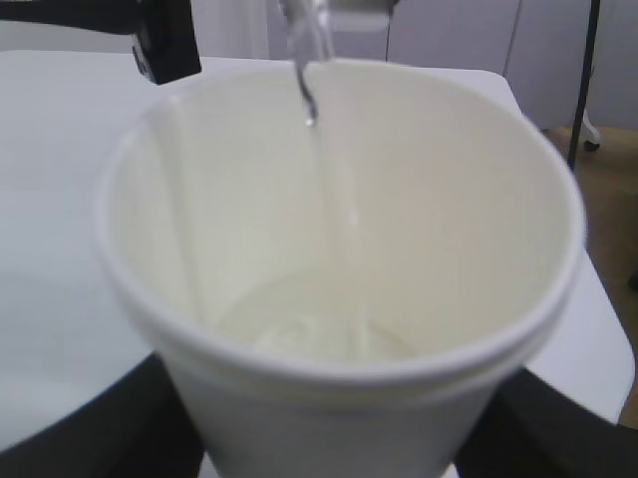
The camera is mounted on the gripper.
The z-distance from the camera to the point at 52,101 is 15.4 inches.
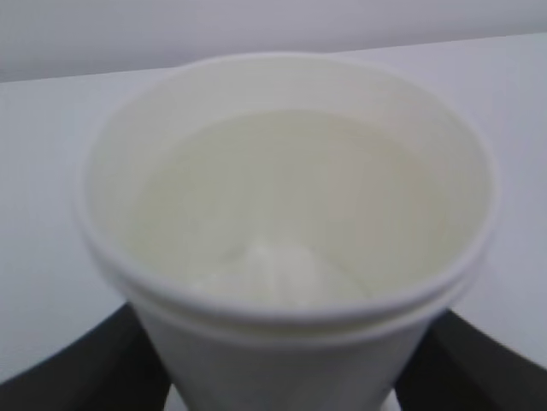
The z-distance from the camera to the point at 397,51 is 12.0 inches.
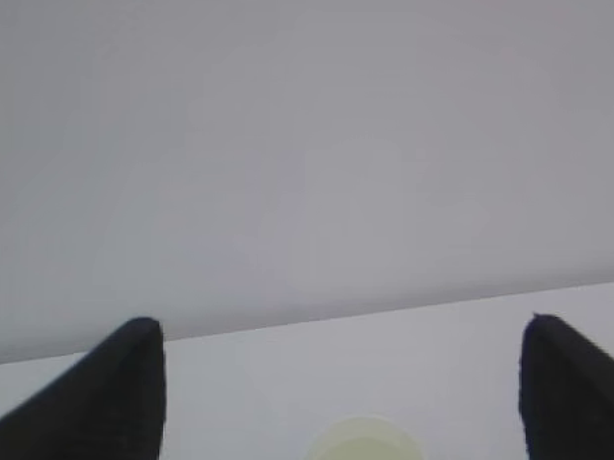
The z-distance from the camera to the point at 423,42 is 19.6 inches.
